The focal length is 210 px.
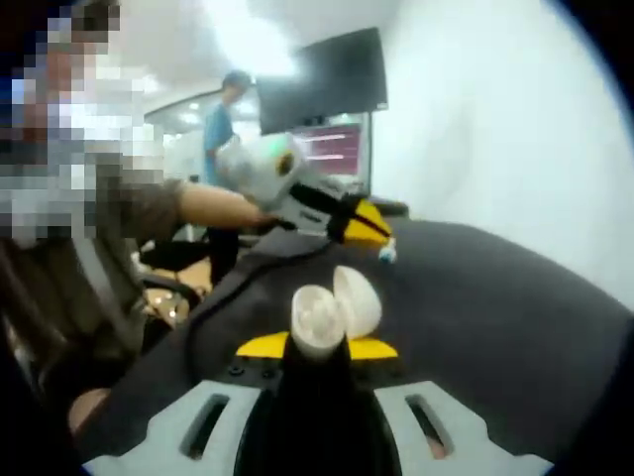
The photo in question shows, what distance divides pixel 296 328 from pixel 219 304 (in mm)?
111

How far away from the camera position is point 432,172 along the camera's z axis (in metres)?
0.97

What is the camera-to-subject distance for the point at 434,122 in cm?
86.2

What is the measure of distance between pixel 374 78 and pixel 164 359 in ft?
2.63

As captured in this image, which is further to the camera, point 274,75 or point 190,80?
point 190,80

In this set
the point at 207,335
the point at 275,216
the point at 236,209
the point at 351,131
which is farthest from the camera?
the point at 351,131

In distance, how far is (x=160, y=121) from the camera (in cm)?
238.6

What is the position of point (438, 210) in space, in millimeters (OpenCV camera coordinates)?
(616, -151, 946)

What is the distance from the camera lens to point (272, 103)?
0.82 meters

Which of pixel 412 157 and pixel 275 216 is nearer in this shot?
pixel 275 216

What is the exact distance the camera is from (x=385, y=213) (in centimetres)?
130.8

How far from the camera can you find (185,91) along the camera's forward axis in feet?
7.26

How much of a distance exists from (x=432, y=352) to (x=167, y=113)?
159.42 inches

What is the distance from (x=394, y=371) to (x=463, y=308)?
0.15 meters

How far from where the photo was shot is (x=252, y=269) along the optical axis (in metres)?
0.26

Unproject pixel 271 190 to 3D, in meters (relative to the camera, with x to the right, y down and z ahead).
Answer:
(-0.048, -0.051, 0.209)

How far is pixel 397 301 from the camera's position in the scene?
0.18 meters

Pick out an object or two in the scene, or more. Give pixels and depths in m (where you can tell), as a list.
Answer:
- dark monitor [322, 84]: 0.650 m
- open white charging case [332, 309]: 0.110 m
- blue shirt [223, 129]
